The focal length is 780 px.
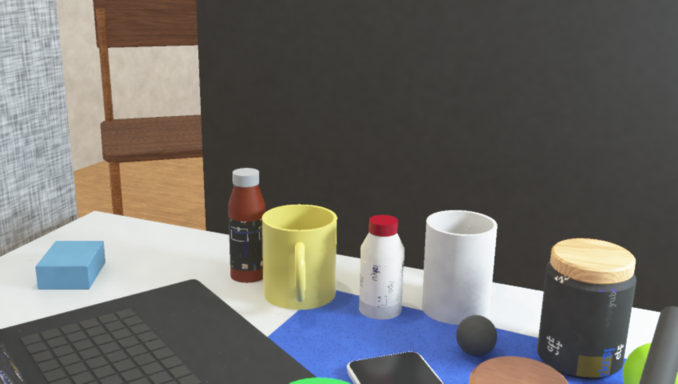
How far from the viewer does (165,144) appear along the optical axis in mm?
2299

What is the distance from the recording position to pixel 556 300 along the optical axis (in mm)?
717

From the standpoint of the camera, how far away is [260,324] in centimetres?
81.8

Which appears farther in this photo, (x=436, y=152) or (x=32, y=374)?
(x=436, y=152)

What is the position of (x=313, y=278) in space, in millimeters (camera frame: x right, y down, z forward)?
(-28, 93, 840)

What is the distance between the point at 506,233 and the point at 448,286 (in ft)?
1.458

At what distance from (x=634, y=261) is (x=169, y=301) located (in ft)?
1.550

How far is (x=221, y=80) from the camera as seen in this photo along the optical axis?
1344 millimetres

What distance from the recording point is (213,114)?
1372 mm

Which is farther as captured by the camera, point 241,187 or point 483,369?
point 241,187

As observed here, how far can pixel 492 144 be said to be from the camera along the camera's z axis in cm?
119.5

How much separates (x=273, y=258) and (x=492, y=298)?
25.4 cm

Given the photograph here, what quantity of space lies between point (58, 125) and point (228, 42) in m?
0.342

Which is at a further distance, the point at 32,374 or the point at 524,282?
the point at 524,282

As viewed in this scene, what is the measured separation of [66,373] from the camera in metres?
0.702

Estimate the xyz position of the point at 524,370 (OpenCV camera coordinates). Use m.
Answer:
(0.161, 0.154, 0.676)

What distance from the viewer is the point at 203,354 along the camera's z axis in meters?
0.737
